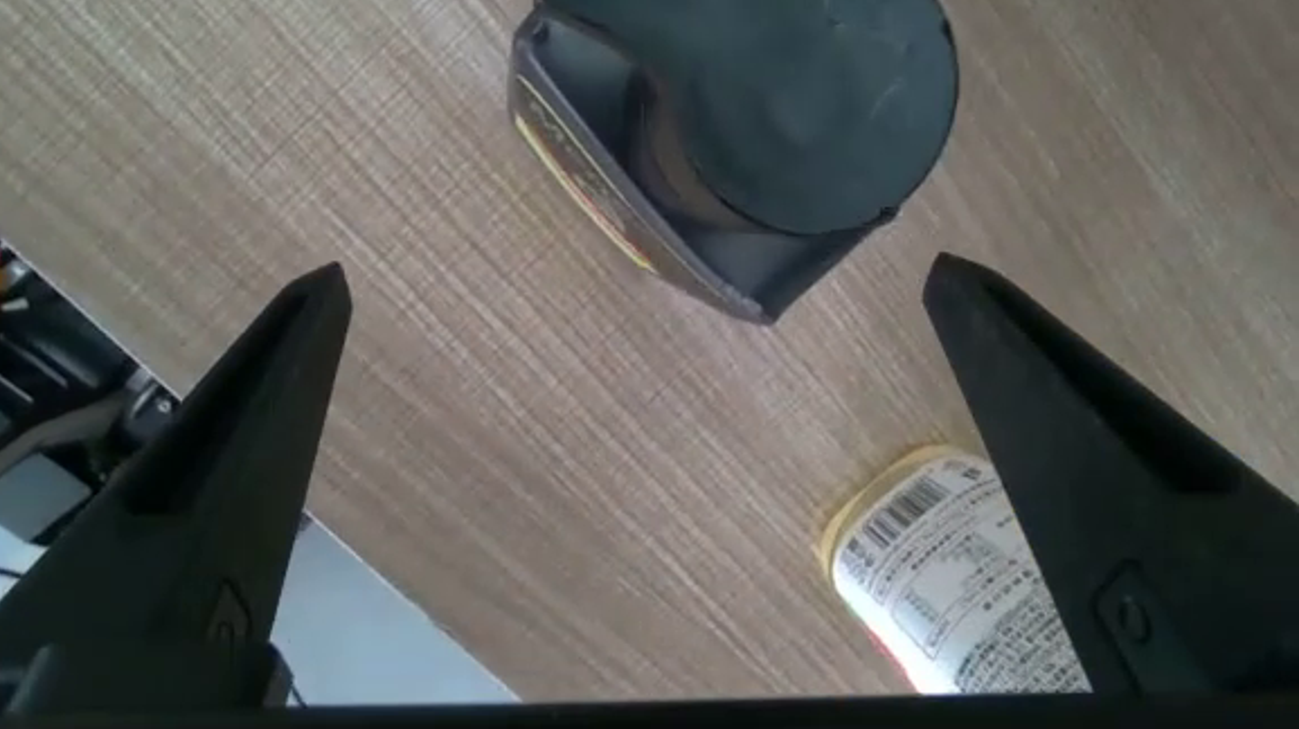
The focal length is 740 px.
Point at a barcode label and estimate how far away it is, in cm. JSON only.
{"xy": [906, 507], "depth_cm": 21.3}
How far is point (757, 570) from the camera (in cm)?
23.6
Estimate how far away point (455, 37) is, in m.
0.200
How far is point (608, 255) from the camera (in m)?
0.214
